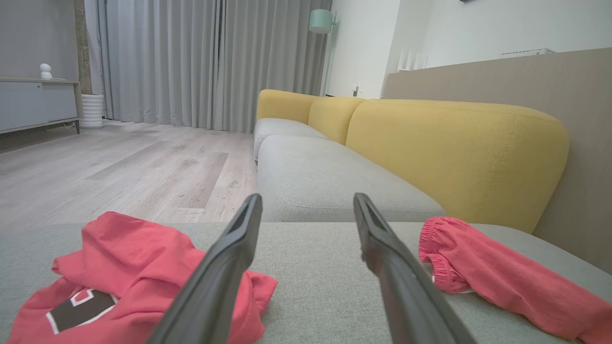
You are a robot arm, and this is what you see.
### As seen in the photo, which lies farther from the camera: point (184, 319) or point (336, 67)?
Point (336, 67).

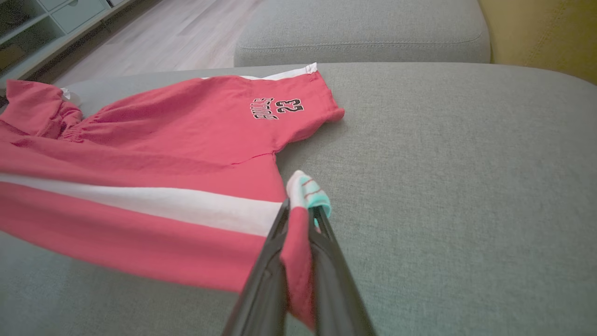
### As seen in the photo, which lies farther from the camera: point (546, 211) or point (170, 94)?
Point (170, 94).

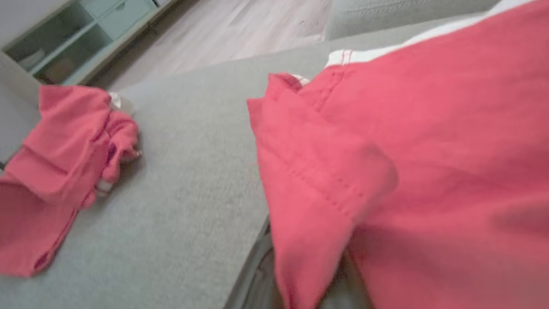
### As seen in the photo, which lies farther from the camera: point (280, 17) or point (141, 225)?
Point (280, 17).

